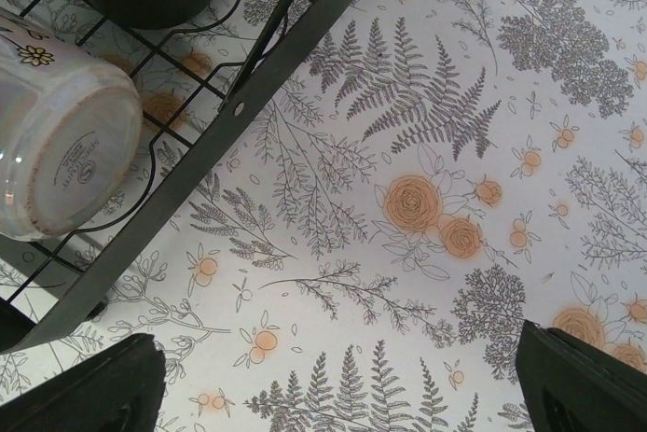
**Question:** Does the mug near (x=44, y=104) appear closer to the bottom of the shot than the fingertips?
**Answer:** no

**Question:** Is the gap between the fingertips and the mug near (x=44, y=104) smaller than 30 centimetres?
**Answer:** yes

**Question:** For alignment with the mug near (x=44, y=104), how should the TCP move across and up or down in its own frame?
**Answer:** 11.1 centimetres left and 4.5 centimetres up

